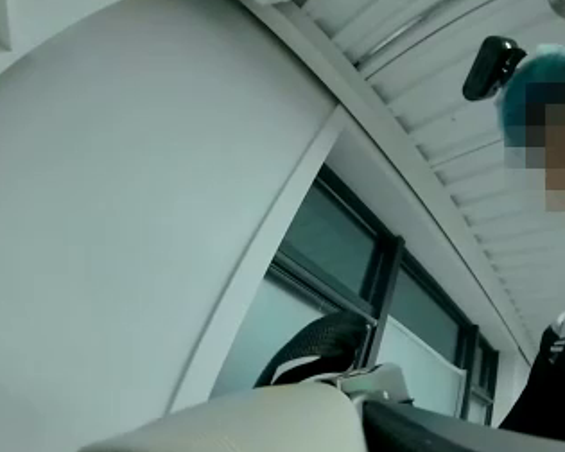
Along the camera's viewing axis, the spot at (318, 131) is 1.3 metres out.
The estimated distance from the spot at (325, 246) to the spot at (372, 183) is 0.5 metres.
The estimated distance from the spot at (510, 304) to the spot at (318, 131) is 2.9 metres.
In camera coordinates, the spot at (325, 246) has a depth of 1.7 metres.
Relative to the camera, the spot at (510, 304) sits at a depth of 2.3 metres.
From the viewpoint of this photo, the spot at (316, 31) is 1.4 metres away.
